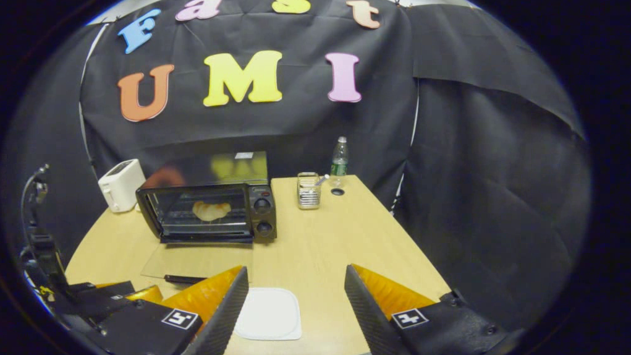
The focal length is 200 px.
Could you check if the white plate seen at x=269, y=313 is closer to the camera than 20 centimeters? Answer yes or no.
No
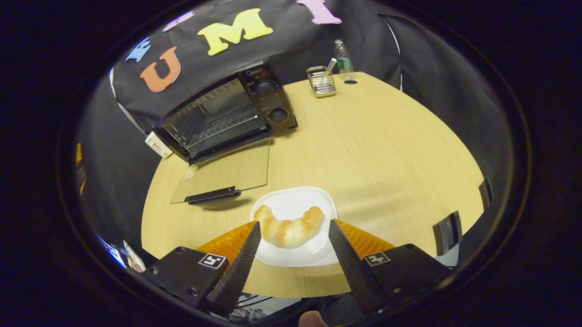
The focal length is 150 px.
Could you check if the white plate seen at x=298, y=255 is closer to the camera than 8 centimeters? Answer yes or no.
No
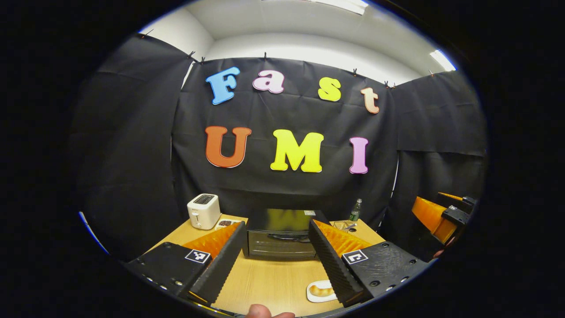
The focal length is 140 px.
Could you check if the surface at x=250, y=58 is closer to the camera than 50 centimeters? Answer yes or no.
No
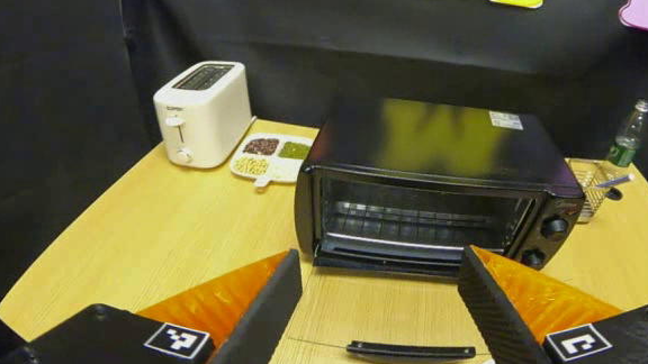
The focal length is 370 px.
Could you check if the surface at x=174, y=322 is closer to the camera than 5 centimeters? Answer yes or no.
No
